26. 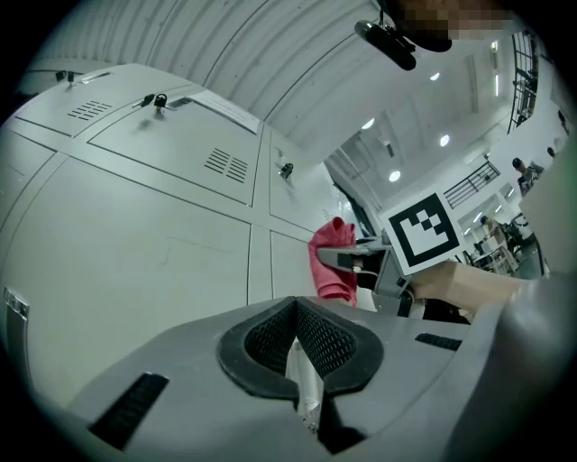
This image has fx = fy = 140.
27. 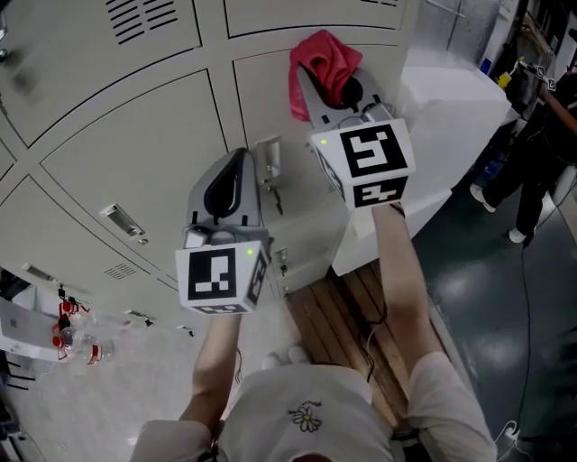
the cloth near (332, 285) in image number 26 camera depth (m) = 0.187
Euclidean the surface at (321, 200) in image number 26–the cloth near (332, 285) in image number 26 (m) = 0.275
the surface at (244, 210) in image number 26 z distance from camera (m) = 0.182
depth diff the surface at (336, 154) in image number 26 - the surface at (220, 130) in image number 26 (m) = 3.471
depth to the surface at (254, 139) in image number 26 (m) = 0.306
